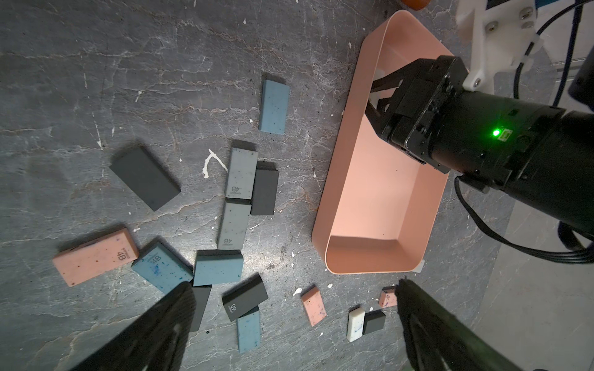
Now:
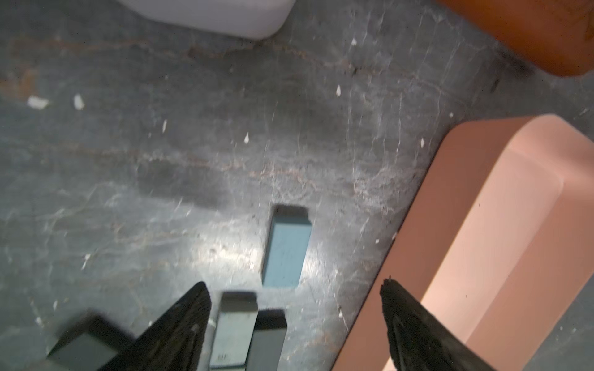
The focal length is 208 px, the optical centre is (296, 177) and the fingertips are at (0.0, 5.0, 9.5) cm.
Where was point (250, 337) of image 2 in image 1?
[254, 174]
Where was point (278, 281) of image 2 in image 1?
[270, 129]
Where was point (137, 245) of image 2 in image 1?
[174, 89]
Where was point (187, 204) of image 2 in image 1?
[208, 62]
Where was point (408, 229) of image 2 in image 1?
[350, 107]
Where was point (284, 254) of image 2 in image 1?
[273, 104]
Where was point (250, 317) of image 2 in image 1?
[253, 155]
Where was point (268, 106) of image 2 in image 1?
[256, 1]
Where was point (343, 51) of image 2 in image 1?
out of view
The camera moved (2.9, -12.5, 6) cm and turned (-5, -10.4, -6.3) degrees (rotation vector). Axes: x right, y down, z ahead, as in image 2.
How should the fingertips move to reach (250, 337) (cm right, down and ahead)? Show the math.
Match in image 1: (254, 174)
Lens distortion: small
With the camera's turn undone = (254, 174) rotated by (5, 10.4, 6.3) degrees = (294, 154)
Disparity in y = 154 - 337 = -183 px
Pixels from centre = 154 - 177 = -23 px
Depth = (focal length * move down - pixels from centre * move ahead) / disparity = (208 * (-12.5) - (-23) * 6) / (-183) = (-2600 - (-138)) / (-183) = -2462 / (-183) = 13.5 cm
Right of the camera: about -2.9 cm
Down from the camera: about 9.8 cm
From the fingertips = (right, down, depth) - fingertips = (-2.9, 9.8, 13.5) - (0.0, 5.0, 9.5) = (-2.9, 4.8, 4.0) cm
Would closing now pinch that exact spot? no
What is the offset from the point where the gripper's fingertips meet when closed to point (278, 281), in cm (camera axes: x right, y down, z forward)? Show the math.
Match in image 1: (270, 129)
Lens distortion: small
With the camera's turn undone = (270, 129) rotated by (5, 10.4, 6.3) degrees = (314, 109)
Disparity in y = 109 - 281 = -172 px
Pixels from centre = 109 - 177 = -68 px
Depth = (focal length * move down - pixels from centre * move ahead) / disparity = (208 * (-12.5) - (-68) * 6) / (-172) = (-2600 - (-408)) / (-172) = -2192 / (-172) = 12.7 cm
Right of the camera: about -1.1 cm
Down from the camera: about 5.9 cm
From the fingertips = (right, down, depth) - fingertips = (-1.1, 5.9, 12.7) - (0.0, 5.0, 9.5) = (-1.1, 0.9, 3.2) cm
Would closing now pinch that exact spot? no
